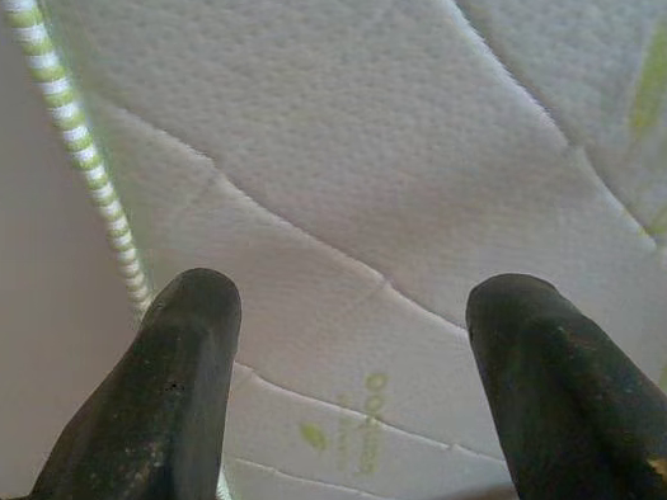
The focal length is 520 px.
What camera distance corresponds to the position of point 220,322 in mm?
85

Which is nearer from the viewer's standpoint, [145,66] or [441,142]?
[145,66]

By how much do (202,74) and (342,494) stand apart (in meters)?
0.422

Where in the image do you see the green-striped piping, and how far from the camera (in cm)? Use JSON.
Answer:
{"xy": [74, 141], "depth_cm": 16.8}

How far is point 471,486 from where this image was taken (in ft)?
1.680

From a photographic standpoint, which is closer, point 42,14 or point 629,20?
point 42,14

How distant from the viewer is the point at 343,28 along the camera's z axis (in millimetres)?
155

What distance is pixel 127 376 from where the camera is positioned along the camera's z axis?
0.065 meters

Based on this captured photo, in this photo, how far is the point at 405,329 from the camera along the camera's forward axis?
0.914ft

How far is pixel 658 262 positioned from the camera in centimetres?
27.5

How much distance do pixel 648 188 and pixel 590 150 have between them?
47 millimetres

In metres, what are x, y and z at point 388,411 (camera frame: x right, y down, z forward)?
(0.038, 0.113, 0.355)

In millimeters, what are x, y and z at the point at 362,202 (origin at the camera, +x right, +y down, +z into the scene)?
(11, -19, 206)

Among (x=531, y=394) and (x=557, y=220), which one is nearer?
(x=531, y=394)

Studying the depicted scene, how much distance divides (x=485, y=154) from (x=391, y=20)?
67 mm

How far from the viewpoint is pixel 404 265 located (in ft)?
0.782

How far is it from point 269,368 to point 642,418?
244 mm

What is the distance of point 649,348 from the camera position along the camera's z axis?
0.352 metres
